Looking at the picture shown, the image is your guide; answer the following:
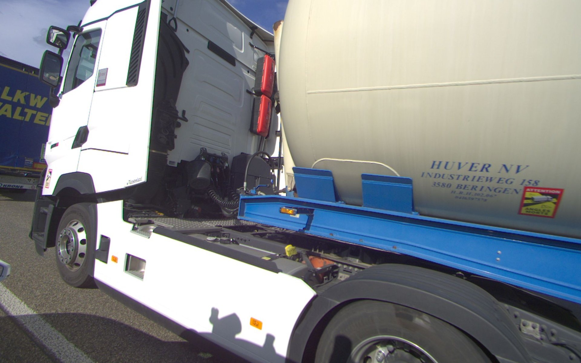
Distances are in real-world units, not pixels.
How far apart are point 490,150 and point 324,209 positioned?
1245 millimetres

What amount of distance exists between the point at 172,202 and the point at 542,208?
3.60 metres

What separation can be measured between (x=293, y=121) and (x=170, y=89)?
72.1 inches

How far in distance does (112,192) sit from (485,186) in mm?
3328

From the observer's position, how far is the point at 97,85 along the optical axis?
11.3ft

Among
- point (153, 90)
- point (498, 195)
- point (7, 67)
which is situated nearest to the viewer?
point (498, 195)

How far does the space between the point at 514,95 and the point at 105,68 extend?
12.9ft

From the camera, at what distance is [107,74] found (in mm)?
3377

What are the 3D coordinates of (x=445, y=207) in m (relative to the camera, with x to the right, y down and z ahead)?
(1.04, 0.12, 2.03)

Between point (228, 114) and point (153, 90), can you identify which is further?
point (228, 114)

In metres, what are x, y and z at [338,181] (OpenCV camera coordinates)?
(0.35, -0.06, 2.26)

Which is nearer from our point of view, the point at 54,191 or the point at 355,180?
the point at 355,180

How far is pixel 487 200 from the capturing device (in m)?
1.83

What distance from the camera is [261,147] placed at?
197 inches

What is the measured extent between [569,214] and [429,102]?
0.99m

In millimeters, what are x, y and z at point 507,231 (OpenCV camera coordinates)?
(1302, 241, 1802)

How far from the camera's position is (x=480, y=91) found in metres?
1.49

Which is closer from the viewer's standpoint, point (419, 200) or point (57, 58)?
point (419, 200)

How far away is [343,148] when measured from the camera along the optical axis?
6.84 ft

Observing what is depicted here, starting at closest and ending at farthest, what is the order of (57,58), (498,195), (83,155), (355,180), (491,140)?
(491,140) → (498,195) → (355,180) → (83,155) → (57,58)

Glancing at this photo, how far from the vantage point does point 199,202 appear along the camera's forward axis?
447 cm

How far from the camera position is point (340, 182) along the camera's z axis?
2278 mm

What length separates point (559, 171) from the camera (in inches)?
59.8
